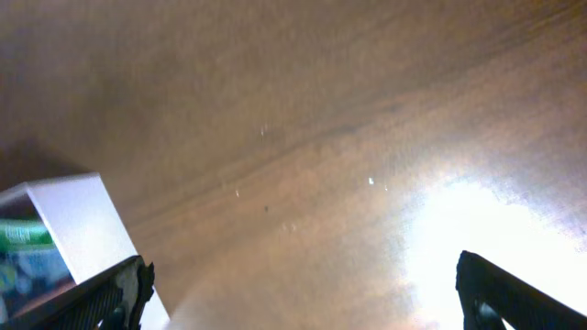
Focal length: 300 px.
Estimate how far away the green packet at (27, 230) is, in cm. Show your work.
Physical span ≈ 2.6 cm
Endpoints: (27, 220), (27, 249)
Apparent span = 249 - 220 = 29 px
Depth = focal length · physical span / apparent span = 300 · 2.6 / 29 = 26.9 cm
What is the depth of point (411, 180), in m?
0.334
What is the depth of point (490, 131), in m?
0.329
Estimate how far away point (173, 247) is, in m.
0.345
